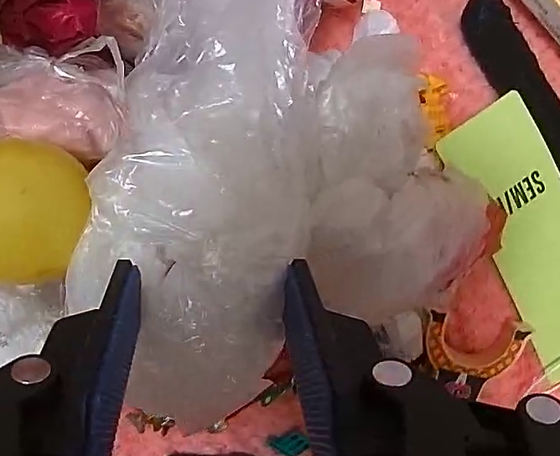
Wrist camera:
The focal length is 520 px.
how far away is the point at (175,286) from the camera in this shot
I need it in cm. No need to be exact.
That's 12 cm.

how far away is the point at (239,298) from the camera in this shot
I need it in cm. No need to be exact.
That's 13 cm.

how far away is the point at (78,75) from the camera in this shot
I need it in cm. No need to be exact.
That's 17 cm.

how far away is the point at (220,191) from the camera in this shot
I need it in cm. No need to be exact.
That's 12 cm.

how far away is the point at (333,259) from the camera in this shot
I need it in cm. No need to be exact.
That's 16 cm.

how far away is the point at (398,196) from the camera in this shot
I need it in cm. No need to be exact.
That's 16 cm.

